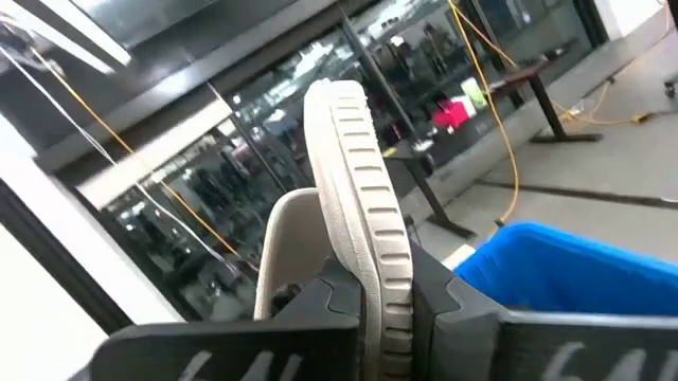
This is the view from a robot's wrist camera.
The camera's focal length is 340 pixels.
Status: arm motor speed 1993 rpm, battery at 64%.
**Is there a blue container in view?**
Yes, on the right.

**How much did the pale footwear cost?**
Can't tell from the photo.

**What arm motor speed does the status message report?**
The reported arm motor speed is 1993 rpm.

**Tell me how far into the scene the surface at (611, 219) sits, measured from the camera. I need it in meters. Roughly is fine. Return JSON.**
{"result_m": 2.1}

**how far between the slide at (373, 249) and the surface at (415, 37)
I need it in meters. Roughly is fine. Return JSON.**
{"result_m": 4.8}

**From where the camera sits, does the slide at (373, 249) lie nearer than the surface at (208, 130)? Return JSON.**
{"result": true}

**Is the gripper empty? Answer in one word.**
No

